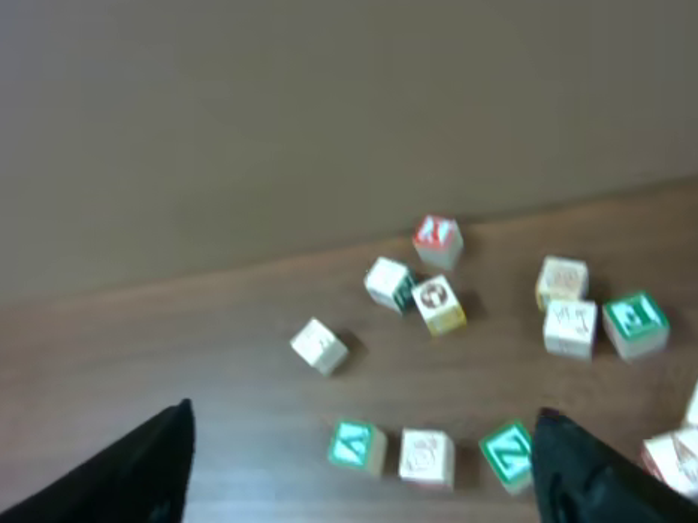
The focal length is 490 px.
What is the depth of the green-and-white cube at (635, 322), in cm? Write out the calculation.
Physical span ~ 4.1 cm
Endpoints: (626, 297), (647, 353)
Apparent span = sqrt((647 - 626)**2 + (353 - 297)**2) = 60 px
Depth = focal length * physical span / apparent span = 490 * 4.1 / 60 = 33.5 cm
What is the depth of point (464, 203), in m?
0.43
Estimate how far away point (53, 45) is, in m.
0.32
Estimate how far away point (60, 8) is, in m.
0.30
